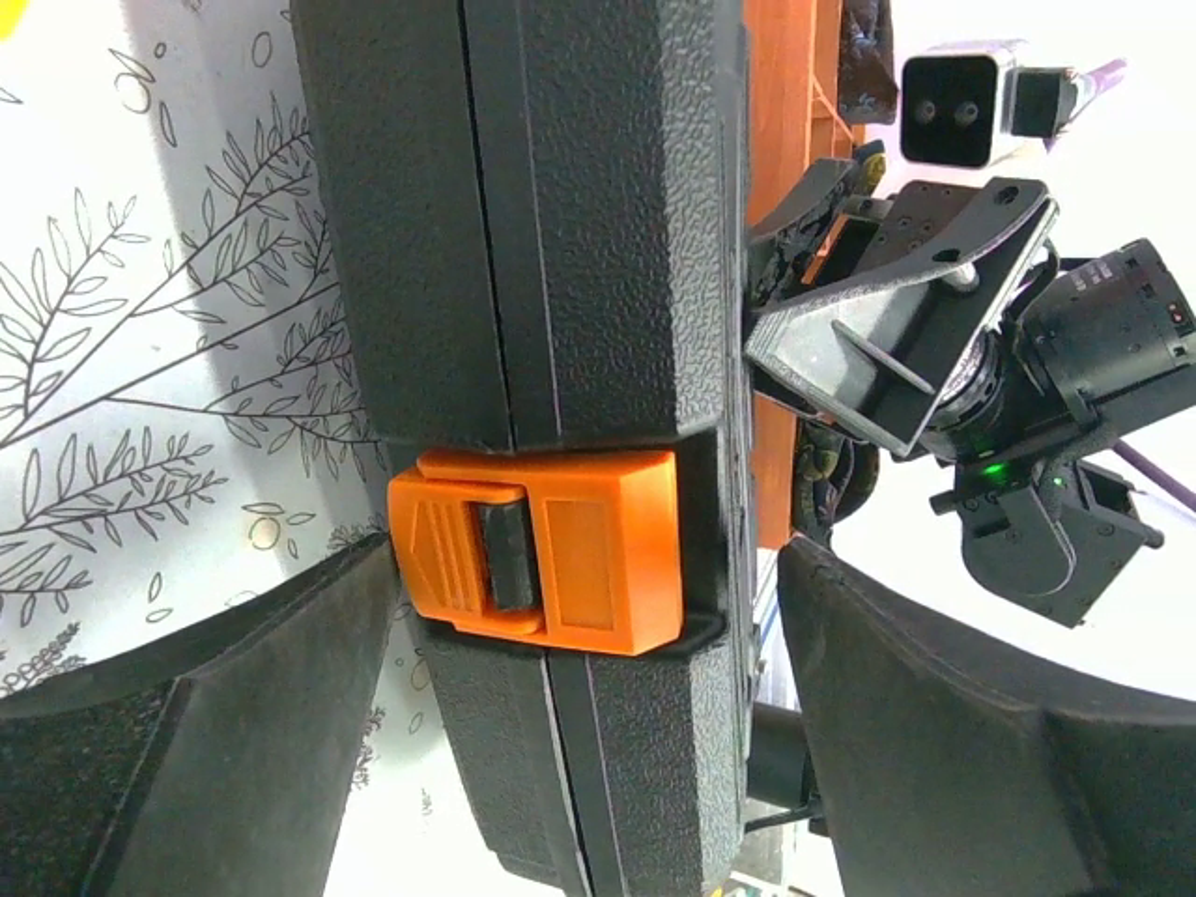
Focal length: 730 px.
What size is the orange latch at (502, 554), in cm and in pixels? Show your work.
Real size ≈ 5.3 cm
Edges: (397, 554), (679, 554)
Size in pixels = 679 − 397 = 282 px
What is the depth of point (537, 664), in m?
0.139
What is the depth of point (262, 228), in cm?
14.3
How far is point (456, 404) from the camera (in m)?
0.122
